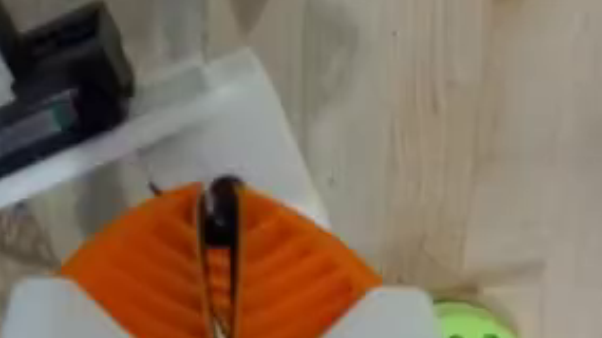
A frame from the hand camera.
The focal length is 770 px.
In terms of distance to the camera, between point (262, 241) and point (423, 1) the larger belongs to point (423, 1).
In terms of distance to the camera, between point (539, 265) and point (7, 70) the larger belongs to point (539, 265).
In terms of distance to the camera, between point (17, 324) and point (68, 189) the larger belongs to point (68, 189).
